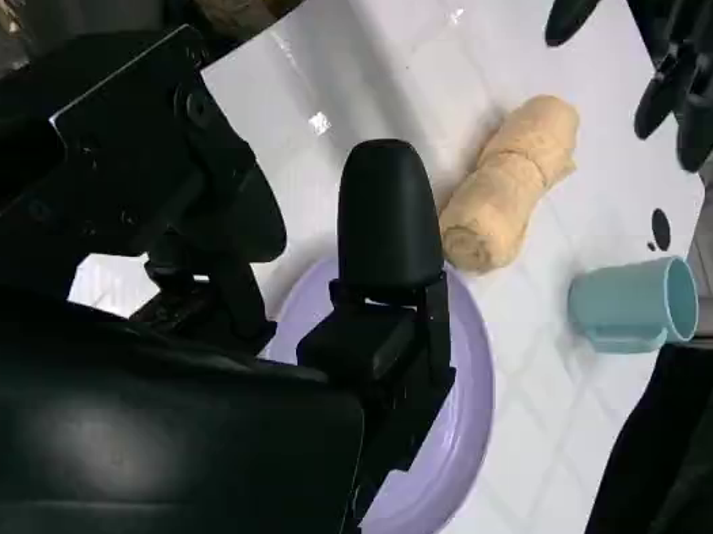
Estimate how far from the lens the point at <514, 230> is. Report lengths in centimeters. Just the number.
43.6
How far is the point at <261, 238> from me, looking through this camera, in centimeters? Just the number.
12.1
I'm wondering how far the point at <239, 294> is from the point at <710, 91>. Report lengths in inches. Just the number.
11.6
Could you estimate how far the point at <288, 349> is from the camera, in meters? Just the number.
0.344
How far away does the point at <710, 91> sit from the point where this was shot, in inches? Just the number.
11.3
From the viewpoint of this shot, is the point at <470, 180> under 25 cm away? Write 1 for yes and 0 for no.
0
